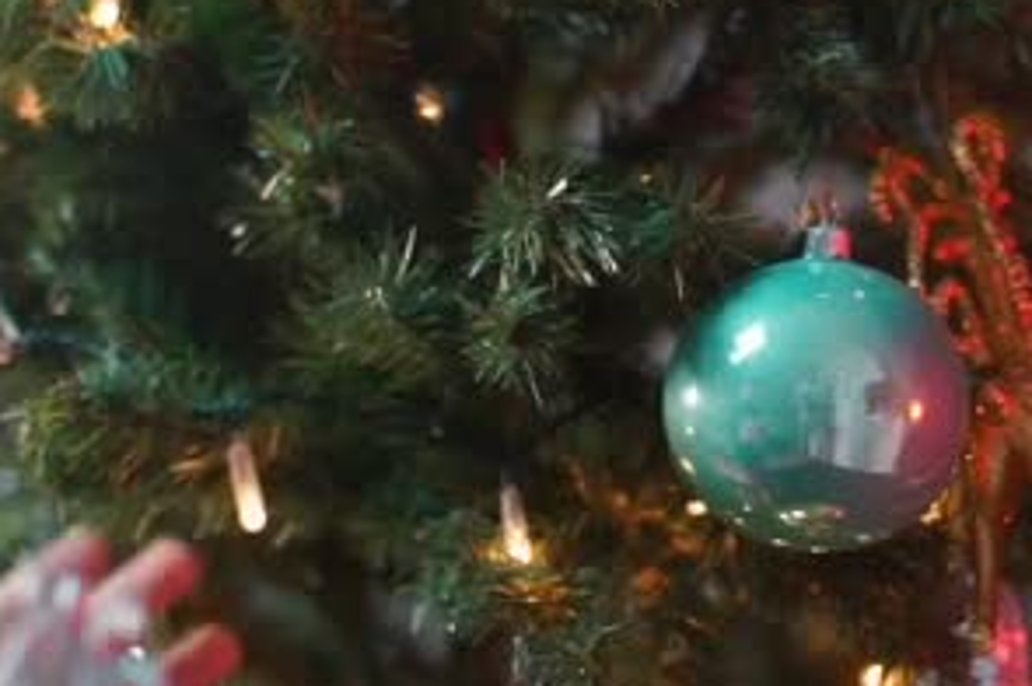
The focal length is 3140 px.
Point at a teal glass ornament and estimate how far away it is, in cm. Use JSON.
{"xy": [816, 404], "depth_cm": 71.4}
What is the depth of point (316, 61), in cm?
76.9
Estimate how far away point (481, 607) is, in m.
0.745
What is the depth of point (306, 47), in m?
0.767
